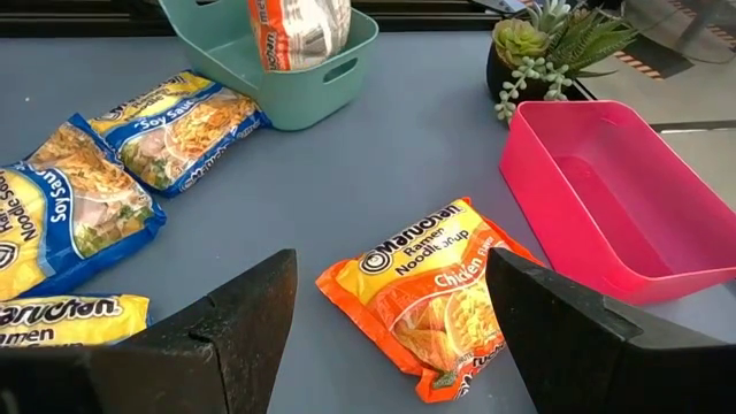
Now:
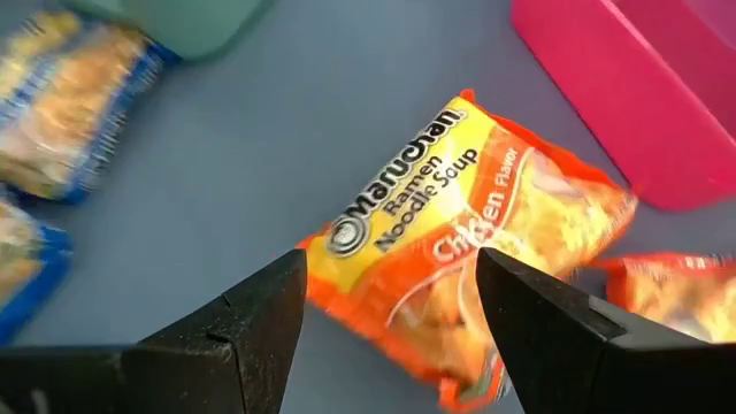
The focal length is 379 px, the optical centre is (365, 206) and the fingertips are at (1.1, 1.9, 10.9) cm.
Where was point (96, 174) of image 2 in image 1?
[192, 180]
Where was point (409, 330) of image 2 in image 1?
[407, 332]
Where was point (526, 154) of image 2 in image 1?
[498, 242]
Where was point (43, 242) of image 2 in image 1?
[151, 211]
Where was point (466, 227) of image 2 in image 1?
[457, 273]
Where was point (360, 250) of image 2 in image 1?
[384, 271]
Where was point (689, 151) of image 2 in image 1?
[595, 261]
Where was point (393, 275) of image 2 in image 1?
[404, 291]
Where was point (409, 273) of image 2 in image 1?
[416, 291]
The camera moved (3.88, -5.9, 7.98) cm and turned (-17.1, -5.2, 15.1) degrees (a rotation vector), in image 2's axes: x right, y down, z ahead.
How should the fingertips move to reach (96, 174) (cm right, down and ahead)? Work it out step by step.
Match in image 1: (192, 180)
Lens distortion: small
Without the rotation = (192, 180) rotated by (17.1, 5.2, -15.1) degrees = (209, 109)
Shift in x = 209 - 96 = 113 px
Pixels from centre = 209 - 365 = -156 px
Depth = (focal length * move right - pixels from centre * move ahead) / shift = (379 * 3.88 - (-156) * 7.98) / 113 = (1470.52 - (-1244.88)) / 113 = 2715.4 / 113 = 24.0 cm
Right of the camera: about -17.3 cm
Down from the camera: about -2.0 cm
Offset = (right, down, depth) - fingertips = (-17.3, -2.0, 24.0) - (1.1, 1.9, 10.9) = (-18.4, -3.9, 13.1) cm
Between the fingers? no
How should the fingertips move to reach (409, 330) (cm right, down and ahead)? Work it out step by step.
Match in image 1: (407, 332)
Lens distortion: small
Without the rotation = (407, 332) rotated by (17.1, 5.2, -15.1) degrees = (455, 198)
Shift in y = 198 - 330 = -132 px
Pixels from centre = 198 - 206 = -8 px
Depth = (focal length * move down - pixels from centre * move ahead) / shift = (379 * (-5.9) - (-8) * 7.98) / (-132) = (-2236.1 - (-63.84)) / (-132) = -2172.26 / (-132) = 16.5 cm
Right of the camera = (x - centre x) * depth / focal length = (409 - 365) * 16.5 / 379 = 1.9 cm
Down from the camera = (y - centre y) * depth / focal length = (330 - 206) * 16.5 / 379 = 5.4 cm
Offset = (right, down, depth) - fingertips = (1.9, 5.4, 16.5) - (1.1, 1.9, 10.9) = (0.8, 3.5, 5.6) cm
Between the fingers? no
